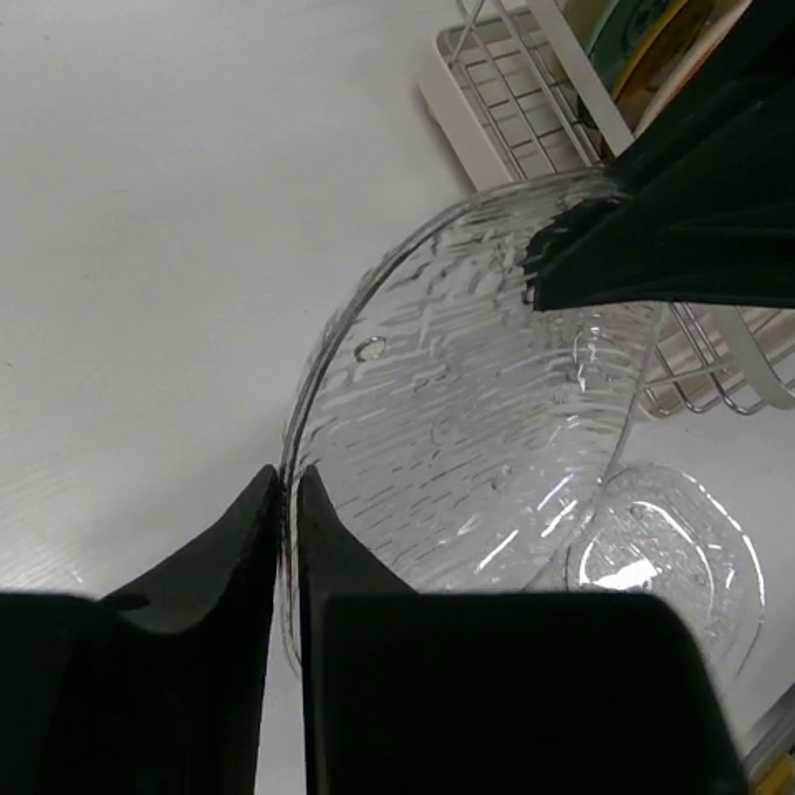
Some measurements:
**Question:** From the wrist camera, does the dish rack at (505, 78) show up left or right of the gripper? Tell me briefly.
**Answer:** From what I can see, right.

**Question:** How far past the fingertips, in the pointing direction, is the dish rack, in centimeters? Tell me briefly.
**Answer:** The dish rack: 36.3 cm.

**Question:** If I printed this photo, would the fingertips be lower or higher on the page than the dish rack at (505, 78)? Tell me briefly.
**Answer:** The fingertips are lower in the photo.

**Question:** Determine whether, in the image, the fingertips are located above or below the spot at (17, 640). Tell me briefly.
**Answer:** The fingertips appear above the spot at (17, 640) in the image.

